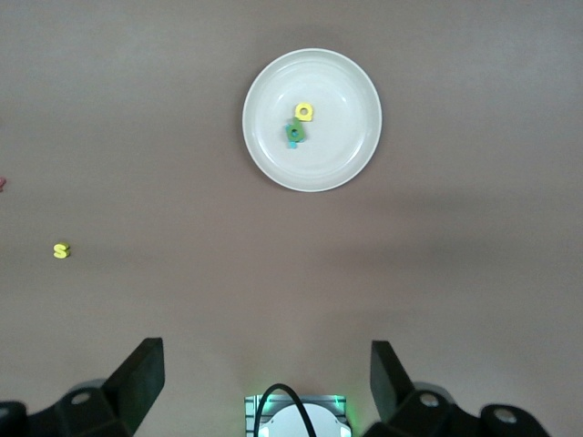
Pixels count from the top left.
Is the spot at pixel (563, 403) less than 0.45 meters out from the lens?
No.
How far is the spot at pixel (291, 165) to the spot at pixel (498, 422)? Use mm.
Somewhere around 469 millimeters.
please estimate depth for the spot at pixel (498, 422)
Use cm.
Its depth is about 9 centimeters.
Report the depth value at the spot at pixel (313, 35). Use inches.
About 19 inches.
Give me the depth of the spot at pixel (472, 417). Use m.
The spot at pixel (472, 417) sits about 0.10 meters away.
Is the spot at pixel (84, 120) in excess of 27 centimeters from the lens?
Yes.
